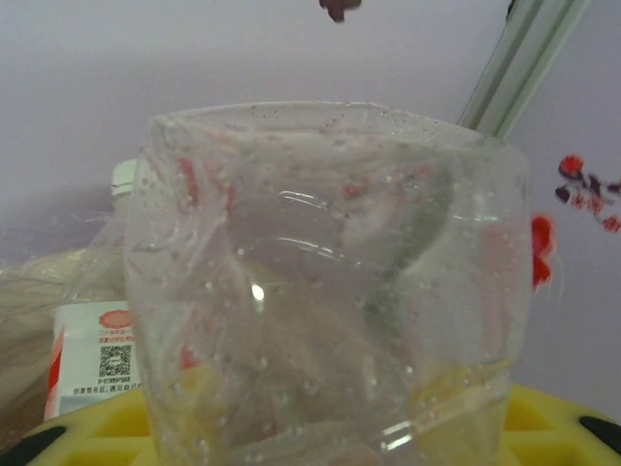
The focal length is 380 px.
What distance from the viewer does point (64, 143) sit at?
27.1cm

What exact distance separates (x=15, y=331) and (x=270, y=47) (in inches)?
9.40

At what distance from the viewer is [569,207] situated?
0.314 m

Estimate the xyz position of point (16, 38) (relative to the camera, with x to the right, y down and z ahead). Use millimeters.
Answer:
(-174, -115, 220)

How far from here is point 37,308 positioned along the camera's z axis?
21.4 centimetres

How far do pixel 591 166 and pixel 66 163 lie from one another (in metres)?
0.405

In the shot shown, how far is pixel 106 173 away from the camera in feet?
0.978

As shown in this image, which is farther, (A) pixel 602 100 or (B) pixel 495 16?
(B) pixel 495 16

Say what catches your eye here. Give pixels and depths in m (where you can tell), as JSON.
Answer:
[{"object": "metal frame post", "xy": [519, 58], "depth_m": 0.311}, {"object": "white-labelled bottle", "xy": [97, 362], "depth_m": 0.147}, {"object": "clear plastic bottle", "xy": [330, 282]}]

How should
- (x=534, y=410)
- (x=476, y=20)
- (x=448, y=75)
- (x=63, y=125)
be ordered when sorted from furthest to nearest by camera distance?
(x=448, y=75) > (x=476, y=20) > (x=63, y=125) > (x=534, y=410)

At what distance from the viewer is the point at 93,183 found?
0.985 ft

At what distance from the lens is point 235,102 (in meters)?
0.290

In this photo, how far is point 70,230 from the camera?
0.696 ft

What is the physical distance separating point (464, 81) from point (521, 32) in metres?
0.056

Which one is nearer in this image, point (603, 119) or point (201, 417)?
point (201, 417)

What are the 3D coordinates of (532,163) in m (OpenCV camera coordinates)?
(0.198, -0.063, 0.339)

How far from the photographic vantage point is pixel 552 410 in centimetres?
6.5
